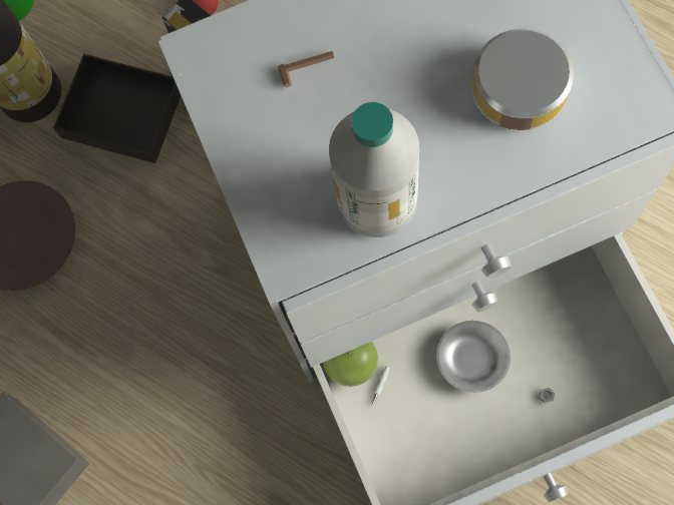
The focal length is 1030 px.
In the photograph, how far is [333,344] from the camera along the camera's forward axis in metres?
1.070

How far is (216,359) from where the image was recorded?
4.205 ft

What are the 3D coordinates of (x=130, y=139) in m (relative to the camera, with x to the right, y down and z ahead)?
(-0.275, -0.150, 1.372)

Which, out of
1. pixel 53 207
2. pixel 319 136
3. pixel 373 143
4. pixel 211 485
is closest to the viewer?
pixel 373 143

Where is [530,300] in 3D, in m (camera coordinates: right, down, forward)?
(0.236, 0.058, 1.270)

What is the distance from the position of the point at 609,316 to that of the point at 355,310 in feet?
1.384

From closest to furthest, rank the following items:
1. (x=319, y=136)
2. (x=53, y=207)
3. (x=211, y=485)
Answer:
(x=319, y=136) → (x=211, y=485) → (x=53, y=207)

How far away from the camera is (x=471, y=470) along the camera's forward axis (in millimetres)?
1216

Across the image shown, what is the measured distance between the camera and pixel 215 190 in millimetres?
1347

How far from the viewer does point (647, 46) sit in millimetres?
929

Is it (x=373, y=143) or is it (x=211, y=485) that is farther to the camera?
(x=211, y=485)

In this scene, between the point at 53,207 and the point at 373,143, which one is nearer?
the point at 373,143

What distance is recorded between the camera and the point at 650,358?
1.241 metres

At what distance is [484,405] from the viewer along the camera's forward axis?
1237 mm

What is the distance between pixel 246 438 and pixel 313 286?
423 mm

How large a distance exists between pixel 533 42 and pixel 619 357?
491 mm

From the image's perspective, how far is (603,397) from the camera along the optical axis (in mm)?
1231

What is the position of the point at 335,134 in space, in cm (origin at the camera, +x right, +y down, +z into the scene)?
(-0.1, -9.0, 79.0)

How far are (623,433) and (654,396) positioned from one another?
0.148 meters

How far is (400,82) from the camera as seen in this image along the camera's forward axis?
0.934m

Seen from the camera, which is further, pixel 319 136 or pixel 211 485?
pixel 211 485

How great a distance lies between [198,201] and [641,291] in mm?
562

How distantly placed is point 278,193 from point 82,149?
0.554 metres
